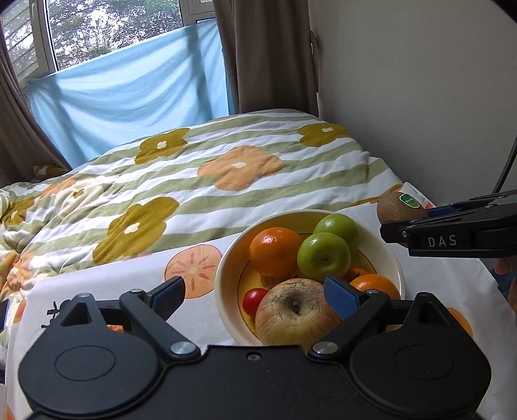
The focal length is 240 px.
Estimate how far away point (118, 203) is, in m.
0.781
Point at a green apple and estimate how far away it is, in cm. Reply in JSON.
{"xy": [323, 254], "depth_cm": 21.4}
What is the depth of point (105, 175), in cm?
93.0
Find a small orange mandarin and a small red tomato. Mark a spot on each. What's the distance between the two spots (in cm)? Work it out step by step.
Small orange mandarin: at (273, 250), depth ≈ 24.6 cm
Small red tomato: at (254, 296), depth ≈ 23.0 cm
Offset in the image plane ≈ 4.9 cm
Depth offset = 24.6 - 23.0 = 1.6 cm
Total distance = √(offset in the image plane² + depth offset²) = √(4.9² + 1.6²) = 5.2 cm
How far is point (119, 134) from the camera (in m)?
1.291
